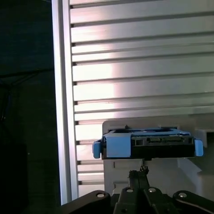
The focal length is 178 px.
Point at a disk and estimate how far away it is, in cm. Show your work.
Location: (147, 143)
Opposite edges: (92, 145), (202, 143)
Apparent size = √((202 - 92)² + (145 - 143)²) = 110 px
True size ≈ 11.3 cm
Depth = focal length · true size / apparent size = 178 · 11.3 / 110 = 18.3 cm
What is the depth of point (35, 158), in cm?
114.6
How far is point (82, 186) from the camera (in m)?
0.349
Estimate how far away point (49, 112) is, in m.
1.149
